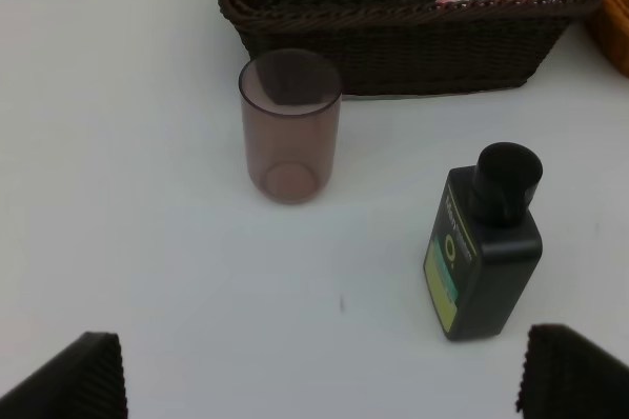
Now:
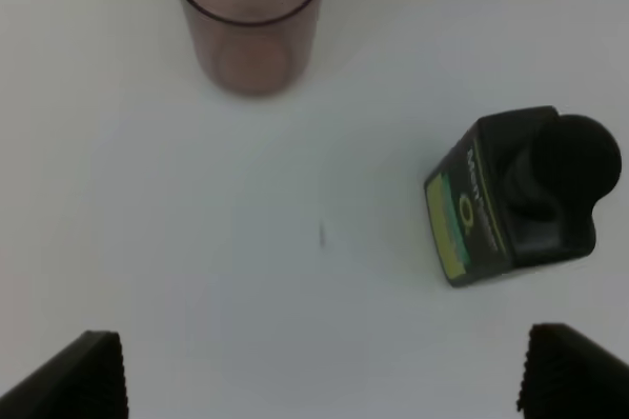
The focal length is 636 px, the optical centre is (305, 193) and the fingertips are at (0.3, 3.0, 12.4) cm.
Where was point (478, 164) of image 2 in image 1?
[452, 202]
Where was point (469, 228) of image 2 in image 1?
[453, 261]
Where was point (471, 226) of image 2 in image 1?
[454, 258]
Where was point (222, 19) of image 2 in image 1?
[271, 113]
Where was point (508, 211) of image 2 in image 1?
[475, 222]
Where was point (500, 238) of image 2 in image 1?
[472, 245]
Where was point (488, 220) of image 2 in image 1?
[463, 238]
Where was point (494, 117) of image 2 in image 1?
[460, 169]
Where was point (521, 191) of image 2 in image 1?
[479, 195]
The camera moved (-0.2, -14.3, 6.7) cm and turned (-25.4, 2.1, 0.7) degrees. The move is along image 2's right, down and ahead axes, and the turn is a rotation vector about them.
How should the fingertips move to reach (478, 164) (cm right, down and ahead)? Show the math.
Same point in image 1: (452, 202)
Lens distortion: small
With the camera's turn undone = (452, 202) rotated by (25.4, -2.1, -0.7) degrees = (439, -99)
Shift in y = -99 - 164 = -263 px
Pixels from centre = -99 - 193 = -292 px
Depth = (focal length * move down - pixels from centre * move ahead) / shift = (636 * (-14.3) - (-292) * 6.7) / (-263) = (-9094.8 - (-1956.4)) / (-263) = -7138.4 / (-263) = 27.1 cm
Right of the camera = (x - centre x) * depth / focal length = (478 - 305) * 27.1 / 636 = 7.4 cm
Down from the camera = (y - centre y) * depth / focal length = (164 - 193) * 27.1 / 636 = -1.2 cm
From the fingertips = (right, down, depth) - fingertips = (7.4, -1.2, 27.1) - (0.3, 3.0, 12.4) = (7.1, -4.2, 14.7) cm
If I closed now, would that point be between the fingertips? no
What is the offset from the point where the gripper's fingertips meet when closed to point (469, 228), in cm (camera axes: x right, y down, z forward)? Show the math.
Same point in image 1: (453, 261)
Lens distortion: small
With the camera's turn undone = (453, 261) rotated by (25.4, -2.1, -0.7) degrees = (435, -31)
Shift in y = -31 - 228 = -259 px
Pixels from centre = -31 - 193 = -224 px
Depth = (focal length * move down - pixels from centre * move ahead) / shift = (636 * (-14.3) - (-224) * 6.7) / (-259) = (-9094.8 - (-1500.8)) / (-259) = -7594 / (-259) = 29.3 cm
Right of the camera = (x - centre x) * depth / focal length = (469 - 305) * 29.3 / 636 = 7.6 cm
Down from the camera = (y - centre y) * depth / focal length = (228 - 193) * 29.3 / 636 = 1.6 cm
From the fingertips = (right, down, depth) - fingertips = (7.6, 1.6, 29.3) - (0.3, 3.0, 12.4) = (7.3, -1.4, 16.9) cm
If I closed now, would that point be between the fingertips? no
